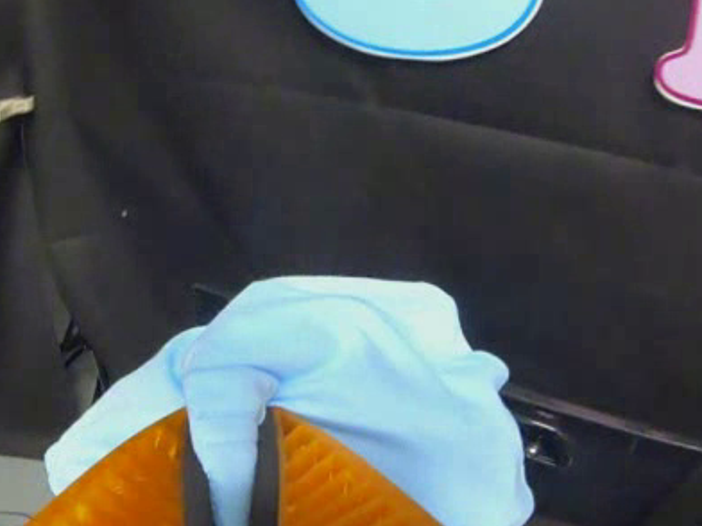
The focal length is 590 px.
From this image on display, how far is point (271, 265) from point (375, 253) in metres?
0.170

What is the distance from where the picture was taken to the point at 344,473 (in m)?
0.114

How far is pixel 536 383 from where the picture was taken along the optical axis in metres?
0.688

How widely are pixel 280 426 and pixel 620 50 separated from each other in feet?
1.657

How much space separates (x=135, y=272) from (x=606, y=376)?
0.772 m

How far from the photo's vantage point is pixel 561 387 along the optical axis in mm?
672

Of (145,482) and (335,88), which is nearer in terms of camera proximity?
(145,482)

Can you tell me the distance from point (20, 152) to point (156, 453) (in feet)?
3.079

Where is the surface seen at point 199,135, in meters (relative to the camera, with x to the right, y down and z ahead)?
(-0.202, -0.197, 0.754)

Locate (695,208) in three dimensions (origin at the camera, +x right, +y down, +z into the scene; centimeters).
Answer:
(34.5, -4.5, 50.8)

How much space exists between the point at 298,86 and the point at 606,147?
0.354 meters

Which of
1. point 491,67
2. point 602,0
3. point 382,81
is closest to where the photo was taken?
point 602,0

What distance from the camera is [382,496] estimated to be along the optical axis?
0.105m

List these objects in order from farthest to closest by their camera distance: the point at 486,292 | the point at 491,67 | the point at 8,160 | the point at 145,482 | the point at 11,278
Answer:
the point at 11,278, the point at 8,160, the point at 486,292, the point at 491,67, the point at 145,482

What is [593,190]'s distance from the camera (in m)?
0.552

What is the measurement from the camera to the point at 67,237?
3.085ft

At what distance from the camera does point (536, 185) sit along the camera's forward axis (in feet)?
1.898

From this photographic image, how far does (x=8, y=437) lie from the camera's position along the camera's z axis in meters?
1.064

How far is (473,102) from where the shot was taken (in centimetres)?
56.7

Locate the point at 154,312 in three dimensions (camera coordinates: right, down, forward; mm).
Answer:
(-348, 109, 1015)

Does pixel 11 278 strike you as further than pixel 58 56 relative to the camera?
Yes

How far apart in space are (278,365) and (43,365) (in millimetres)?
1125
